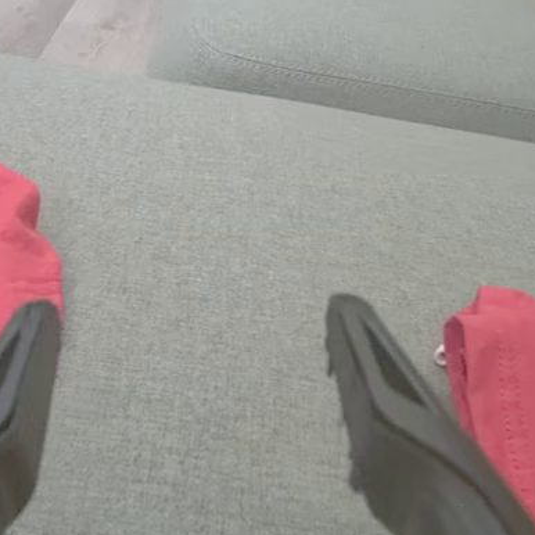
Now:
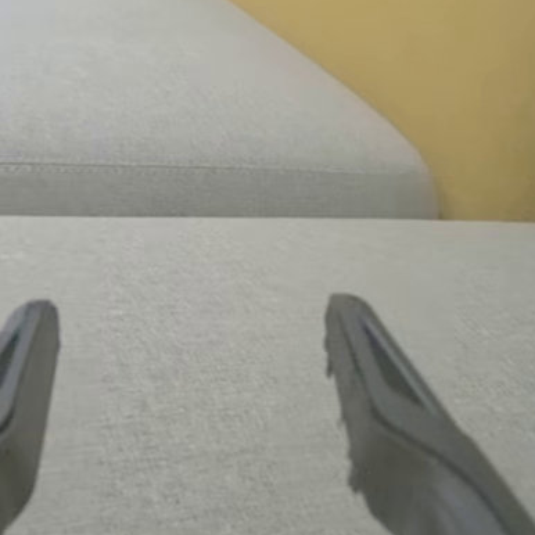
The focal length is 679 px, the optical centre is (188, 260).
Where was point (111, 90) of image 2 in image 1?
[412, 25]
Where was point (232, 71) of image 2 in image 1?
[524, 23]
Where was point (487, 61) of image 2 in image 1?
out of view
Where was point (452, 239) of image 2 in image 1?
out of view
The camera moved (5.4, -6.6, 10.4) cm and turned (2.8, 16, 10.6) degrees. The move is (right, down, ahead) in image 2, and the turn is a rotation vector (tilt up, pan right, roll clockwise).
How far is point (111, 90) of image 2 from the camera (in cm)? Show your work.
Match in image 1: (412, 25)
Lens distortion: small
Without the rotation = (412, 25) rotated by (-2.8, -16, -10.6) degrees = (173, 52)
Shift in x = 173 - 111 = 62 px
Pixels from centre = 173 - 188 = -15 px
Depth = (focal length * move right - pixels from centre * move ahead) / shift = (679 * 5.4 - (-15) * 10.4) / 62 = (3666.6 - (-156)) / 62 = 3822.6 / 62 = 61.7 cm
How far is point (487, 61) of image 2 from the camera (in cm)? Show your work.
Match in image 1: out of view, so can't triangulate
Depth ≈ 66.0 cm
